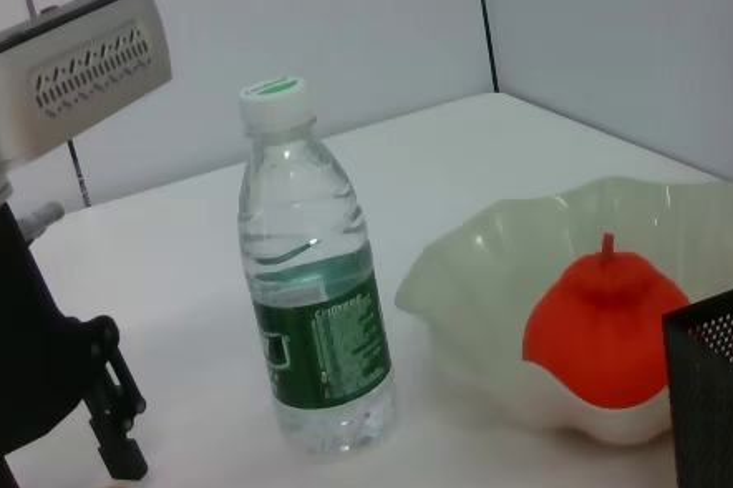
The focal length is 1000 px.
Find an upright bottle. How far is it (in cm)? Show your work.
Position in the image: (310, 278)
Endpoints: (272, 82), (346, 452)
Size in pixels = √((346 − 272)² + (452 − 82)²) = 377 px
Physical size ≈ 17.9 cm
Distance = focal length × physical size ÷ size in pixels = 1000 × 17.9 ÷ 377 = 47.5 cm
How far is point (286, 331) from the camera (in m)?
0.460
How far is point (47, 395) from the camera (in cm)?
40.4
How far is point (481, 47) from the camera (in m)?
0.996
